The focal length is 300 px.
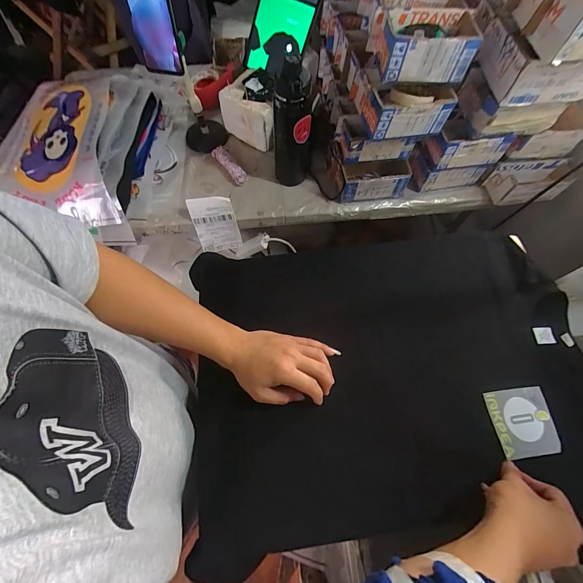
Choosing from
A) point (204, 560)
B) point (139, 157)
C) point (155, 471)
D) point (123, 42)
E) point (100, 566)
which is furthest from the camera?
point (123, 42)

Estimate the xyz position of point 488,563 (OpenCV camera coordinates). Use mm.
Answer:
(173, 237, 273)

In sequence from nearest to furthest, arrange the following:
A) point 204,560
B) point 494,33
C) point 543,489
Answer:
point 543,489 → point 204,560 → point 494,33

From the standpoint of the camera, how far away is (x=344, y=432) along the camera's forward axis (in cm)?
45.0

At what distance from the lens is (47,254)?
0.923 ft

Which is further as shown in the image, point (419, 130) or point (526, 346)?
point (419, 130)

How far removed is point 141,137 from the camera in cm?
72.6

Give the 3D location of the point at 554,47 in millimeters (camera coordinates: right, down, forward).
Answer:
(391, -363, 422)

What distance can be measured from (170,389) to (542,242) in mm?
980

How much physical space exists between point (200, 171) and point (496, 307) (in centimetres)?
71.7

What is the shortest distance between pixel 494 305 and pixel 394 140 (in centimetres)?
38.1

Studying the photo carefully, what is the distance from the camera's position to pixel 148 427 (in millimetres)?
316

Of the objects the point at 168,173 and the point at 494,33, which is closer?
the point at 494,33

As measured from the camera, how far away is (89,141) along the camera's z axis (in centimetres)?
63.9

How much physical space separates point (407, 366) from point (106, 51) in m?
2.528

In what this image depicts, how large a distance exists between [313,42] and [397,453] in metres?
0.952

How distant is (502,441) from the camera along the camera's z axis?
0.418m

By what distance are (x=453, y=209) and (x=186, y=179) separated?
688 millimetres

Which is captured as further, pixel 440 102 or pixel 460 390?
pixel 440 102

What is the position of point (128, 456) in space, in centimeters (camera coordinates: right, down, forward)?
(-13.6, 13.7, 26.4)

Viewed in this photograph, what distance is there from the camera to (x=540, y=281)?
1.662 ft

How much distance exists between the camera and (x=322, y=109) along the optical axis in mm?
818

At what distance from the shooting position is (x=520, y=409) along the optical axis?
0.434 m
